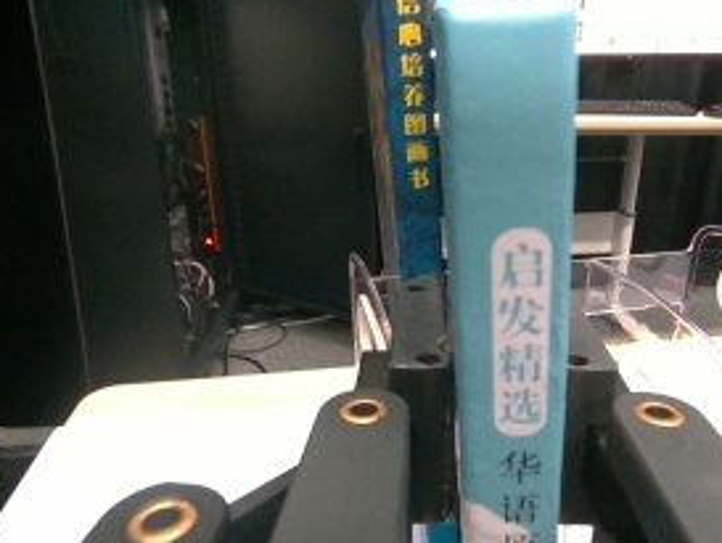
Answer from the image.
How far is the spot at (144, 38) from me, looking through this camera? About 132.5 cm.
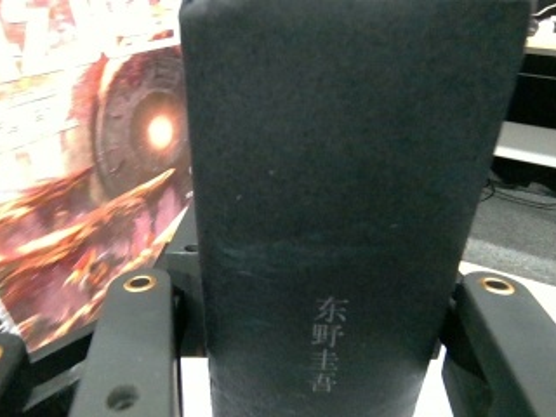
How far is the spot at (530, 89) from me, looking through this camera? About 151.0 cm.
